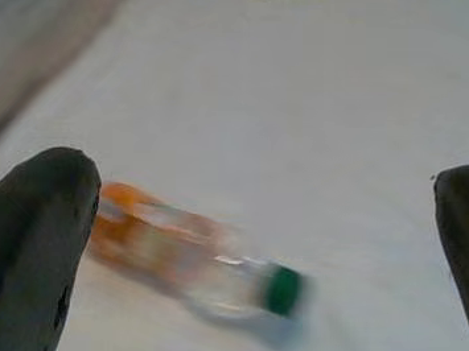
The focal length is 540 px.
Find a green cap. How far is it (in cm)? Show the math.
Pixel: (284, 287)
Edge pixels: (273, 313), (291, 269)
Apparent span = sqrt((291 - 273)^2 + (313 - 269)^2) = 48 px
Actual span: about 2.9 cm
Depth = focal length * actual span / apparent span = 540 * 2.9 / 48 = 32.6 cm
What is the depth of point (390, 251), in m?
0.41
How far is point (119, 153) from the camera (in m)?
0.54
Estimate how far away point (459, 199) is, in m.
0.09
